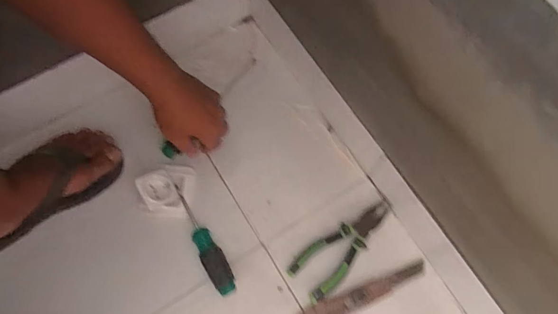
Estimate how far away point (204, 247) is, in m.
0.511
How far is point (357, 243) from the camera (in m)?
0.515
